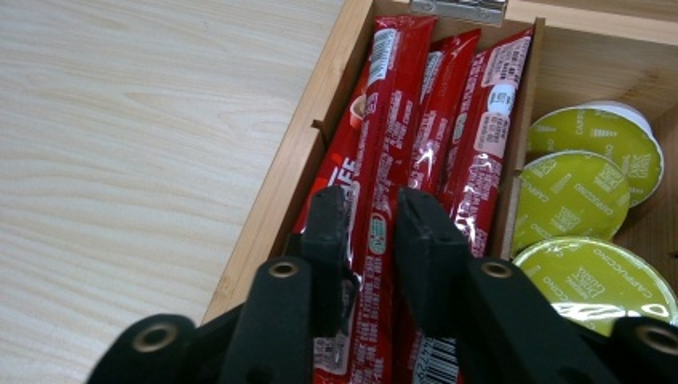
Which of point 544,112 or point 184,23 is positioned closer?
point 544,112

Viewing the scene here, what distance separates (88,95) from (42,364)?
17.2 centimetres

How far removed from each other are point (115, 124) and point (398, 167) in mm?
206

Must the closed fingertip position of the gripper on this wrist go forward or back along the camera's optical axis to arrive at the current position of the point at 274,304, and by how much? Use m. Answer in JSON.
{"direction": "back", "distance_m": 0.054}

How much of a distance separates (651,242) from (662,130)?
51 mm

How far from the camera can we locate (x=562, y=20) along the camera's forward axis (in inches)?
5.38

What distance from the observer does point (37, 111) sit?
0.24 metres

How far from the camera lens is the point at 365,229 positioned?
0.10 m

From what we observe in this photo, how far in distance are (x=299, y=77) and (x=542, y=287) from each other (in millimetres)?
183

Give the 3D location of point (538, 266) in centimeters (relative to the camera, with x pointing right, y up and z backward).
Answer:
(8.0, -3.0, -13.9)

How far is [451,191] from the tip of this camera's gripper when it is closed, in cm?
3.0

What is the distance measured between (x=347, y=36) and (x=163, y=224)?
145 mm

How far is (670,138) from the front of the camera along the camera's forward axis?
0.15 metres

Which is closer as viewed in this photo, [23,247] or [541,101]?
[541,101]

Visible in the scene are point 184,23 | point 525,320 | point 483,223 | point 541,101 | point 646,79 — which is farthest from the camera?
point 184,23

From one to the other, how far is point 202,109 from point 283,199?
14.5 cm

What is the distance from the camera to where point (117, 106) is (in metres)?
0.24

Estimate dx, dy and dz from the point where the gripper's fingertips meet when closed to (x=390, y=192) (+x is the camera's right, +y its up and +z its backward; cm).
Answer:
(0.9, 0.6, -0.5)

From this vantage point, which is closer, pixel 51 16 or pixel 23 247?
pixel 23 247

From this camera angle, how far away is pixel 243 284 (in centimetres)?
10.7

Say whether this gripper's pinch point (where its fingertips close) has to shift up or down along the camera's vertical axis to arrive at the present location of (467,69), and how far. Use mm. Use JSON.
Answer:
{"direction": "up", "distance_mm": 57}

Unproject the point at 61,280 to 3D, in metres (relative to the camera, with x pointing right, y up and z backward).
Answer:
(-0.154, -0.050, -0.192)

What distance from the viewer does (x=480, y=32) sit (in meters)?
0.15

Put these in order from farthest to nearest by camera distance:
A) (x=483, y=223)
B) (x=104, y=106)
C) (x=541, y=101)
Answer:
(x=104, y=106) → (x=541, y=101) → (x=483, y=223)

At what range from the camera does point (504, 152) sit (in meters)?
0.12

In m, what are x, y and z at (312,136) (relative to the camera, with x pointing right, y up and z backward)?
(-0.009, 0.020, -0.124)

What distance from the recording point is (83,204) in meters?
0.21
